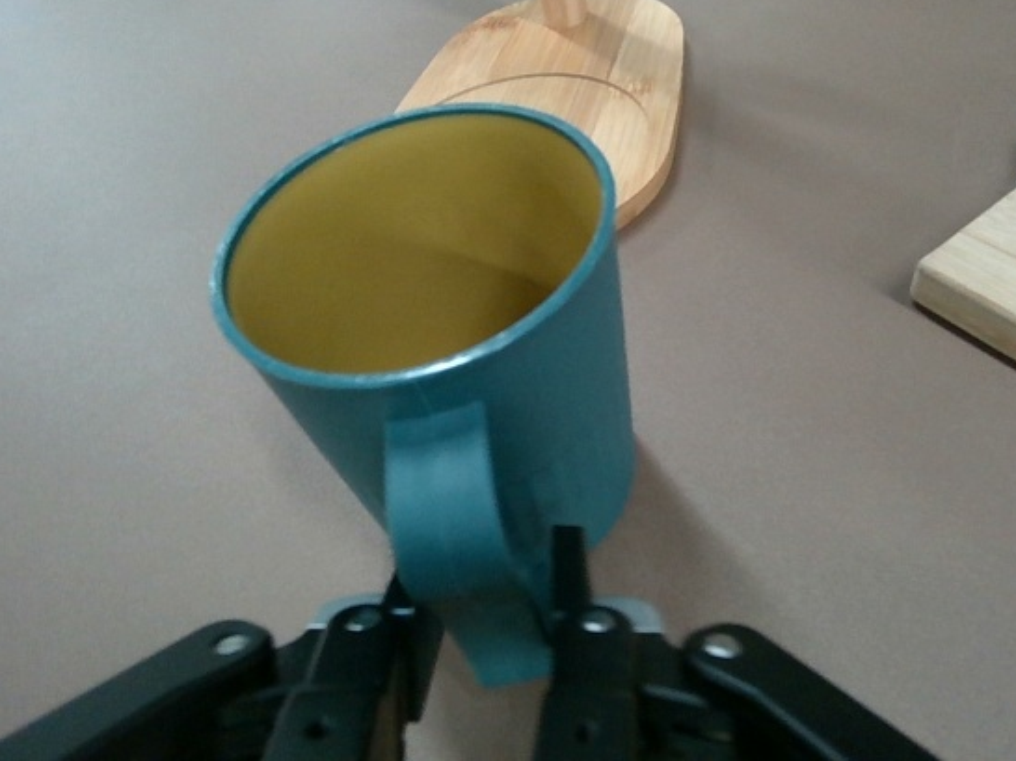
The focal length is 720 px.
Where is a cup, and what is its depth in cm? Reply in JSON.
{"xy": [415, 285], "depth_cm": 19.1}
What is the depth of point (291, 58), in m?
0.444
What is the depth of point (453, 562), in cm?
11.1
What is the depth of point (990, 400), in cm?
20.2
